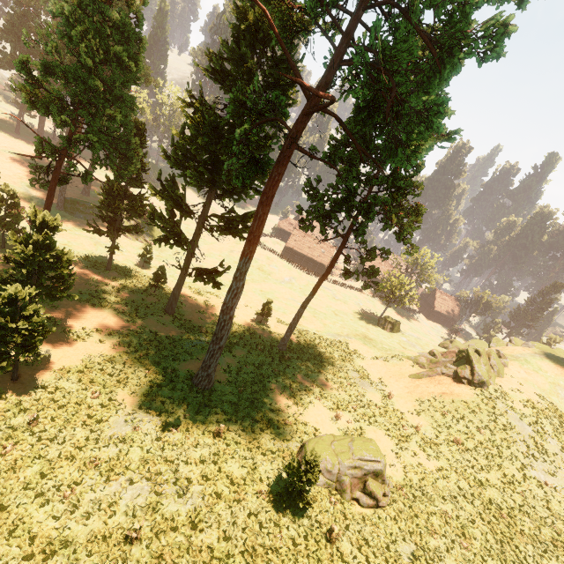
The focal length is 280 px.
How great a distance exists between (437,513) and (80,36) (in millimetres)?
35468

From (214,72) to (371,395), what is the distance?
102 ft

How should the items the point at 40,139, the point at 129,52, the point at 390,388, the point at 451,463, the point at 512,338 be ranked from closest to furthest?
1. the point at 40,139
2. the point at 129,52
3. the point at 451,463
4. the point at 390,388
5. the point at 512,338

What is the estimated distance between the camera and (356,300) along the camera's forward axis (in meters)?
62.8

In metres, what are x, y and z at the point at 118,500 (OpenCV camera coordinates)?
(-6.87, 9.20, 11.84)

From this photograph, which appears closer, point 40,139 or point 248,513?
point 248,513

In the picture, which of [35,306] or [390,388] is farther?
[390,388]

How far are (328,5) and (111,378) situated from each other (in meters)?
25.3

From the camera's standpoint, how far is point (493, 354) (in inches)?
1189

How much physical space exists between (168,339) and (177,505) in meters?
15.5

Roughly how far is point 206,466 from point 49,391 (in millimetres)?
9916

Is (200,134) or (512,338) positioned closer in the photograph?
(200,134)

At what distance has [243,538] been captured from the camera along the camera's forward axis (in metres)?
11.9

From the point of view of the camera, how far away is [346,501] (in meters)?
16.1

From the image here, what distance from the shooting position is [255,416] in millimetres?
20000

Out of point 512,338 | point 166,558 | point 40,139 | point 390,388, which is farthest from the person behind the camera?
point 512,338

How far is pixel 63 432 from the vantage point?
14180mm

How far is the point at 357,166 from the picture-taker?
22641 millimetres

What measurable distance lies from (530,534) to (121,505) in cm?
2307

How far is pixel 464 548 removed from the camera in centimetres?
1547

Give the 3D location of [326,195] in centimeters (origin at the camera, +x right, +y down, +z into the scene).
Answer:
(377, -734, 2386)

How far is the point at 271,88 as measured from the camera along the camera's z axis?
72.6 ft

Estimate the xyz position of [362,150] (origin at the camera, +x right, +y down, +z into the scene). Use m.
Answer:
(4.87, -7.96, 17.03)
